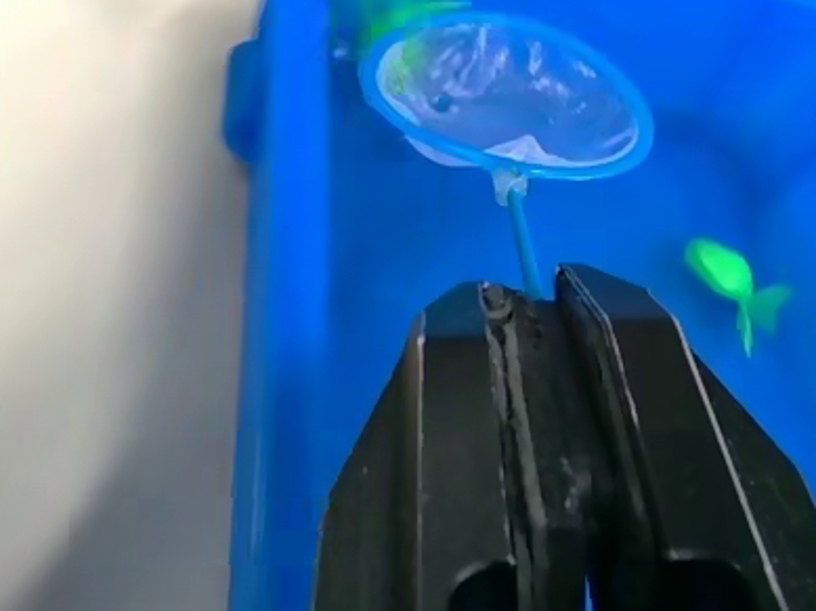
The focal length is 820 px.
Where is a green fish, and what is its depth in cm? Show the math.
Position in the image: (726, 271)
Edge pixels: (716, 242), (773, 328)
Size in pixels = √((773 - 716)² + (328 - 242)²) = 103 px
True size ≈ 3.2 cm
Depth = focal length × true size / size in pixels = 820 × 3.2 / 103 = 25.5 cm
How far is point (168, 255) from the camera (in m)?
0.198
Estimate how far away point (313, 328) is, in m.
0.147
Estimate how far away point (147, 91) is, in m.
0.221
